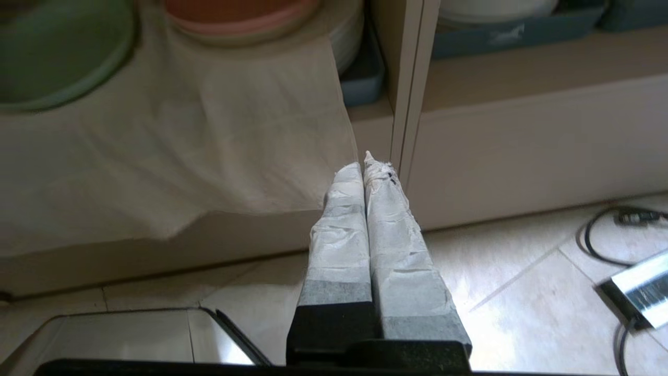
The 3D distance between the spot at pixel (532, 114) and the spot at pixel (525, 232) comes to 0.411 m.
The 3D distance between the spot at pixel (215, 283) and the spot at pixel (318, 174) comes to 0.452 m.
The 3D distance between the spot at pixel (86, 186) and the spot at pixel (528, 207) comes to 0.733 m.
